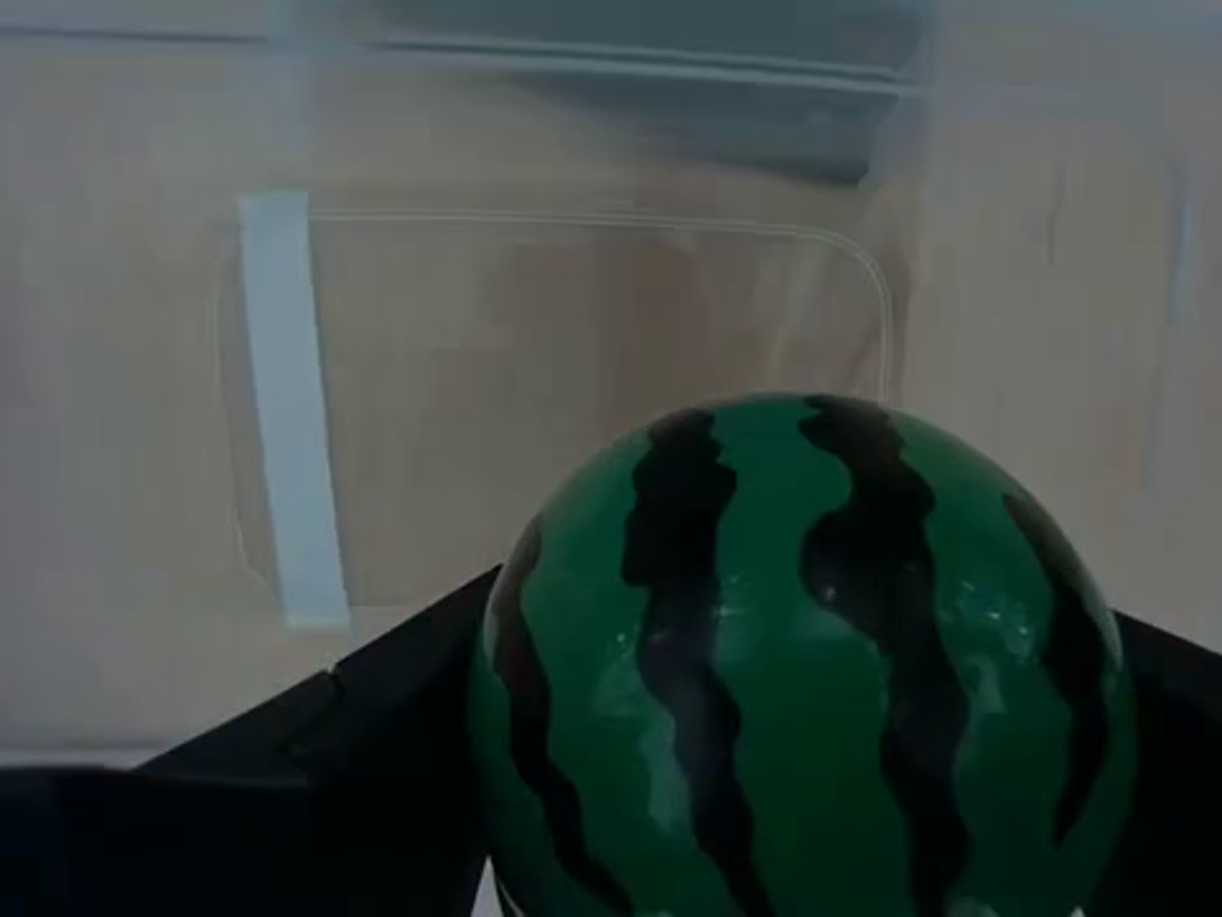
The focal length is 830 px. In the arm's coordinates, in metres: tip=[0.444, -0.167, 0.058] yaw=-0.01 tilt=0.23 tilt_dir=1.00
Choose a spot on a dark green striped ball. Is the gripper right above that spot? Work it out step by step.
Dark green striped ball: pixel (803, 701)
Where the gripper would land: (756, 609)
Error right in the image: about -0.007 m (measured in the arm's xy plane; from this camera angle, the point appears right of the landing spot)
Error up in the image: about 0.010 m (measured in the arm's xy plane; from this camera angle, the point appears below the landing spot)
Image right, in the arm's axes = (cos(yaw), sin(yaw)) = (cos(-0.01), sin(-0.01)) = (1.000, -0.010)
Image up, in the arm's axes = (-sin(yaw), cos(yaw)) = (0.010, 1.000)
Move = error right * image right + error up * image up = -0.007 * (1.000, -0.010) + 0.010 * (0.010, 1.000) = (-0.007, 0.010) m
Target = tip + move = (0.444, -0.167) + (-0.007, 0.010) = (0.437, -0.157) m
Distance to move = sqrt((-0.007)^2 + 0.010^2) = 0.012 m
Lined up (within 0.02 m)? 0.012 < 0.02, so yes
